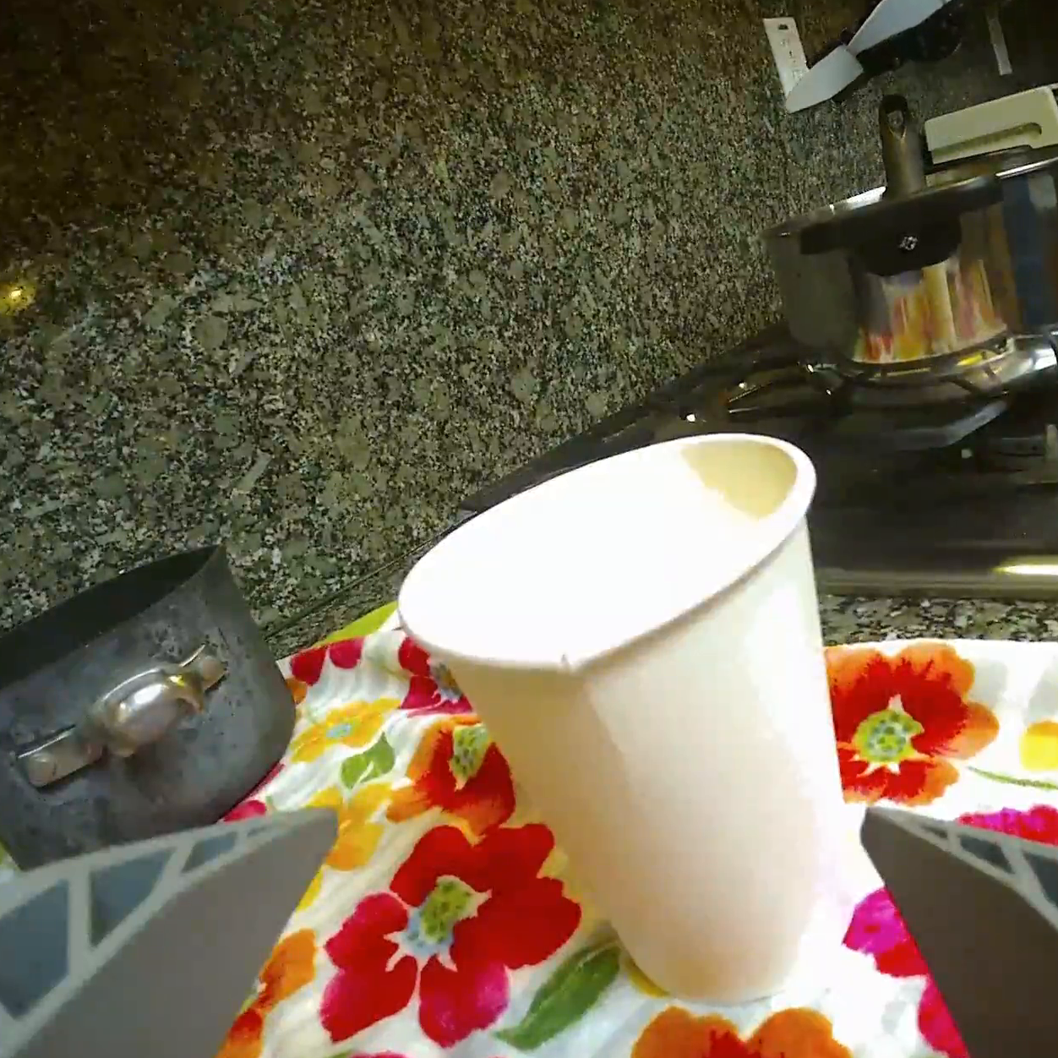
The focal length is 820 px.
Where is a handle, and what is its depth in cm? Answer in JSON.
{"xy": [164, 696], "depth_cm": 30.7}
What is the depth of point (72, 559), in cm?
47.7
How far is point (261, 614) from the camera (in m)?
0.561
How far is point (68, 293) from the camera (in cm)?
46.2
